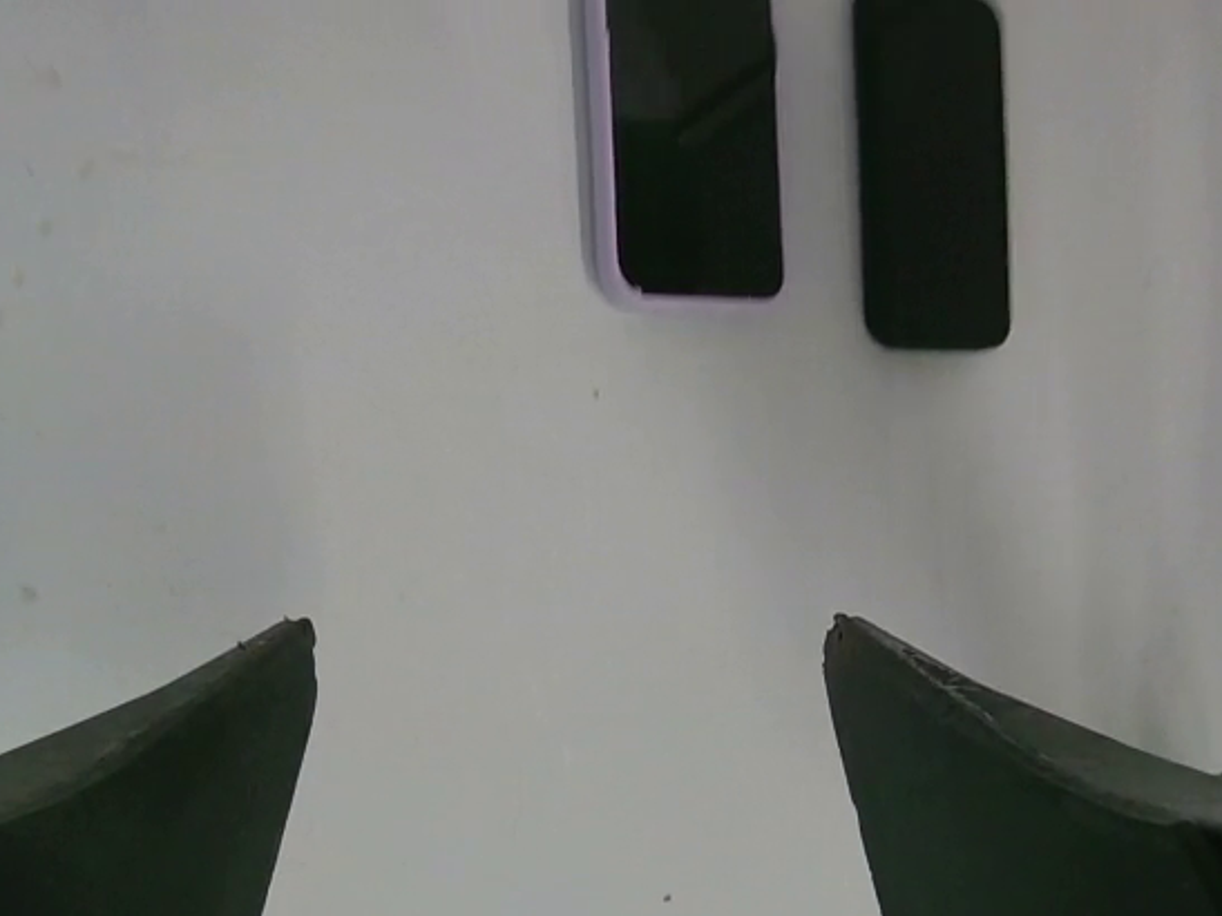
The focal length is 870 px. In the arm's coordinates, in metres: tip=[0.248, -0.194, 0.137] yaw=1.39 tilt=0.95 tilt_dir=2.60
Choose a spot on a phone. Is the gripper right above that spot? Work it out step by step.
Phone: pixel (684, 137)
Spot straight below the gripper: (382, 578)
Error right in the image ≈ 0.104 m
Error up in the image ≈ 0.148 m
Image right, in the arm's axes = (cos(yaw), sin(yaw)) = (cos(1.39), sin(1.39)) = (0.180, 0.984)
Image up, in the arm's axes = (-sin(yaw), cos(yaw)) = (-0.984, 0.180)
Move = error right × image right + error up × image up = 0.104 × (0.180, 0.984) + 0.148 × (-0.984, 0.180) = (-0.127, 0.129) m
Target = tip + move = (0.248, -0.194) + (-0.127, 0.129) = (0.121, -0.065) m
Length of the move = √((-0.127)² + 0.129²) = 0.181 m
Lined up (within 0.02 m)? 0.181 ≥ 0.02, so no
